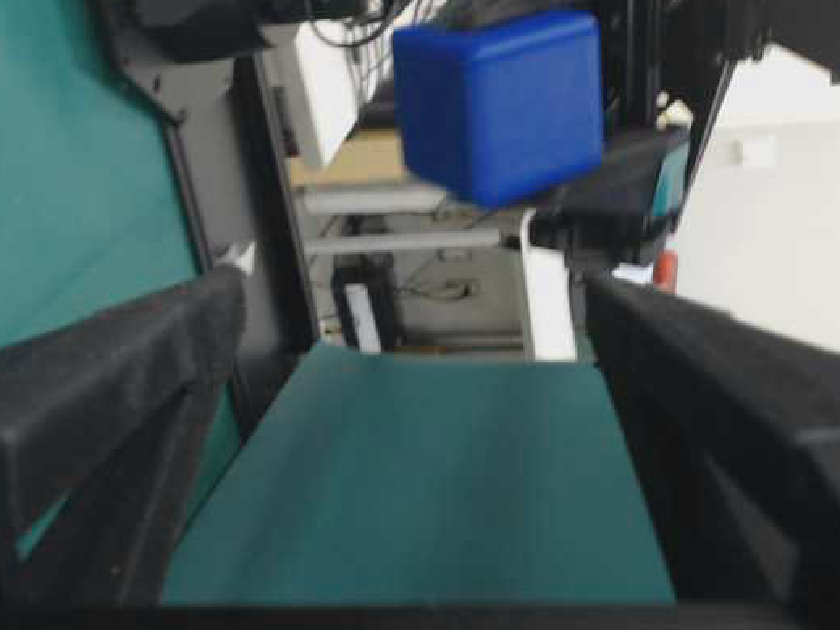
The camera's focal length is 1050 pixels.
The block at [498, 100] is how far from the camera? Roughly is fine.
Around 25cm.
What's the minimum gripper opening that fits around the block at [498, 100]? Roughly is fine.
About 5cm.
